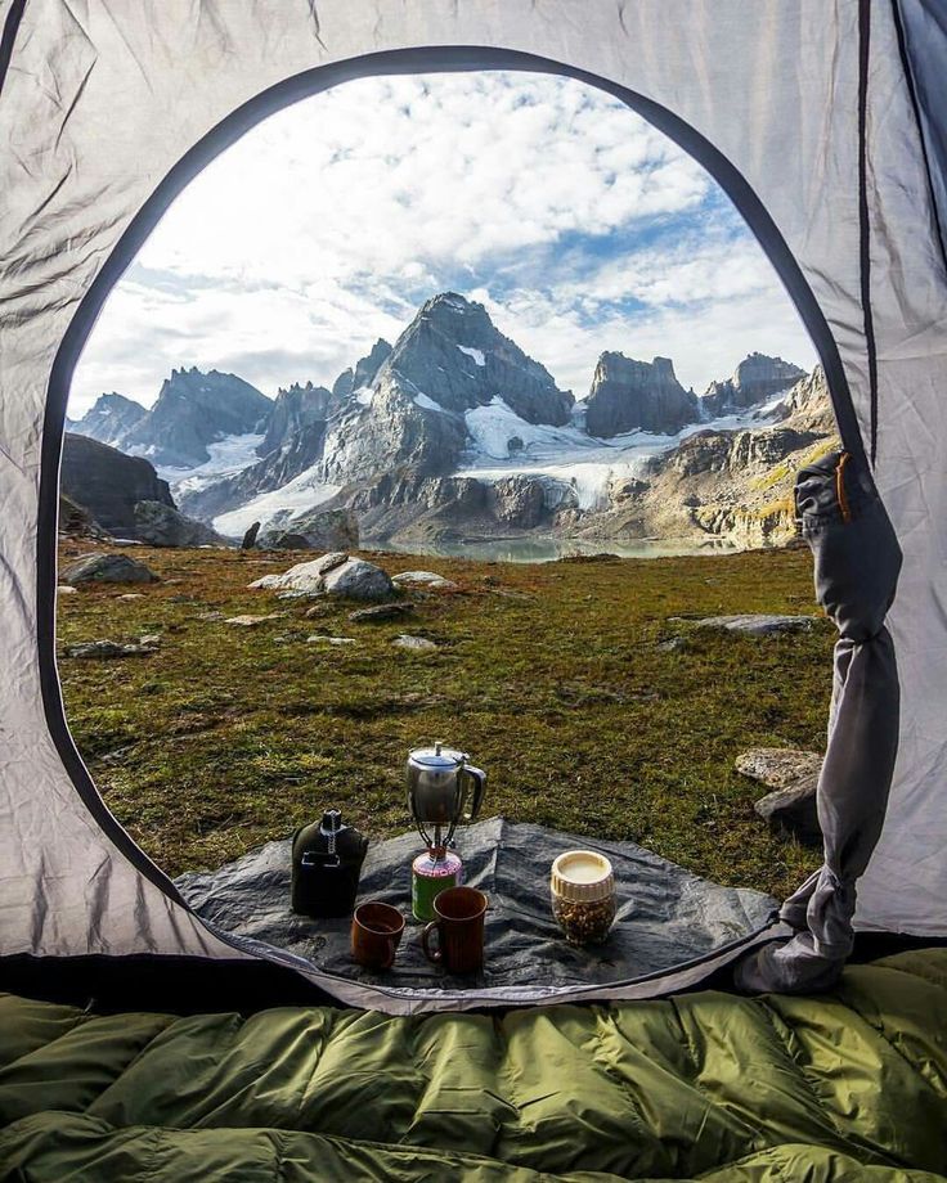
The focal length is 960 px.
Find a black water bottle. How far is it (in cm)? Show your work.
Position in the image: (327, 867)
Opposite edges: (319, 916), (335, 809)
Apparent size = √((335 − 319)² + (916 − 809)²) = 108 px
True size ≈ 21.9 cm
Depth = focal length × true size ÷ apparent size = 960 × 21.9 ÷ 108 = 194.7 cm
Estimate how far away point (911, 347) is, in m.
1.68
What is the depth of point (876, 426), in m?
1.71
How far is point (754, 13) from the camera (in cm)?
162.1
